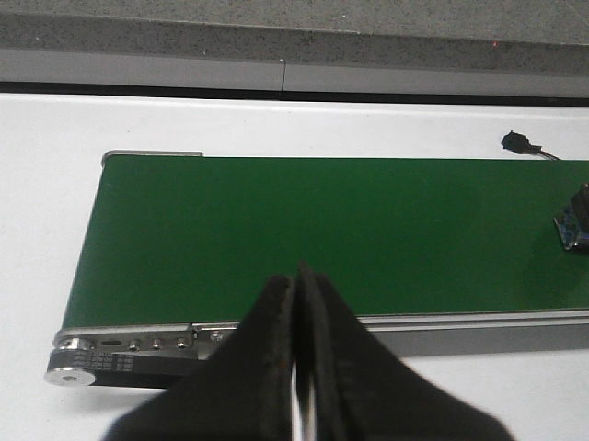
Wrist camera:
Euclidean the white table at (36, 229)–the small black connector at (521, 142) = 51.5 cm
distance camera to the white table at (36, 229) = 39.3 cm
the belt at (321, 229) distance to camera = 34.6 cm
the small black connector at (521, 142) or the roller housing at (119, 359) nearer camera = the roller housing
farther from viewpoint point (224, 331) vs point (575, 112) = point (575, 112)
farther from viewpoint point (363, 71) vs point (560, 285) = point (363, 71)
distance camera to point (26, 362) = 32.4 cm
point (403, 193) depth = 38.0 cm
